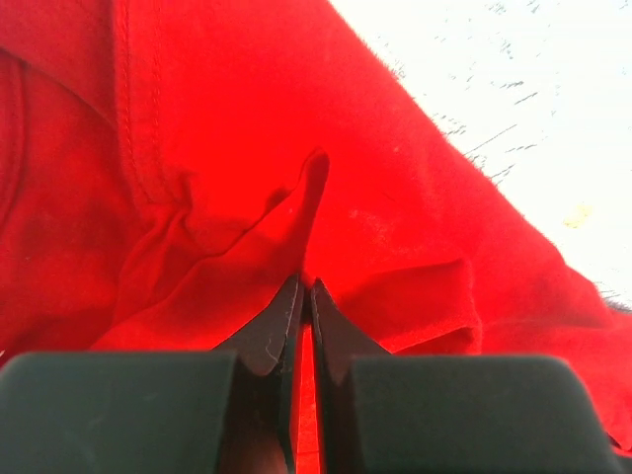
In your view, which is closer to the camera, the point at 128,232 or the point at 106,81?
the point at 106,81

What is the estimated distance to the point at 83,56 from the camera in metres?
0.098

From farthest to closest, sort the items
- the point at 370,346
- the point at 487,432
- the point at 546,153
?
1. the point at 546,153
2. the point at 370,346
3. the point at 487,432

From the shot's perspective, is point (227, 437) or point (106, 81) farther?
point (106, 81)

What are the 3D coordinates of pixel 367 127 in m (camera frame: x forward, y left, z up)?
(0.131, -0.020, 0.038)

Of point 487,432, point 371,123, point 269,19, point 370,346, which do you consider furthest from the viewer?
point 371,123

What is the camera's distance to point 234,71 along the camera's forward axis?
4.38 inches

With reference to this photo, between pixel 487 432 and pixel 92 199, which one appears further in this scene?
pixel 92 199

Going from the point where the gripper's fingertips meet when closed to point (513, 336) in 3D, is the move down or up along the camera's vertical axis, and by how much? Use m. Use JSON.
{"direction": "down", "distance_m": 0.038}

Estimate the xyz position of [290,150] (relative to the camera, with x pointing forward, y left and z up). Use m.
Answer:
(0.131, 0.006, 0.030)

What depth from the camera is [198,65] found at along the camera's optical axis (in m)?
0.107

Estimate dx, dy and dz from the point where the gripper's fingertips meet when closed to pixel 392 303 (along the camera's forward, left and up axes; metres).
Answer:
(0.008, -0.036, -0.008)

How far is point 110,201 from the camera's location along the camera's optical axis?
11.8cm

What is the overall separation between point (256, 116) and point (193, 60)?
0.024m

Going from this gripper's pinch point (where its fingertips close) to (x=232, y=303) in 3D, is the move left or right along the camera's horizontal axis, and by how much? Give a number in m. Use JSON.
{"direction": "left", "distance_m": 0.026}

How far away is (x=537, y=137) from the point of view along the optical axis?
165mm

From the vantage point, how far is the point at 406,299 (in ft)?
0.517

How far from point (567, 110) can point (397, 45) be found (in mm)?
89

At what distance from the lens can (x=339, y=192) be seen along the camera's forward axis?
0.140 m

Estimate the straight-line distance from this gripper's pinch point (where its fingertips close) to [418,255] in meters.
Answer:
0.048

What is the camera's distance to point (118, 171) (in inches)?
4.51

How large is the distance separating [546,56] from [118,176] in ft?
0.525

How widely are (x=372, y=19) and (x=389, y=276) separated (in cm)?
9.3

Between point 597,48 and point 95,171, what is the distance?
191 mm

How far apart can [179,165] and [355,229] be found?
2.56 inches

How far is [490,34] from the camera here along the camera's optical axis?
135mm

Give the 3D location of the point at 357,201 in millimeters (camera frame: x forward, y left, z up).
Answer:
(143, -18, 14)
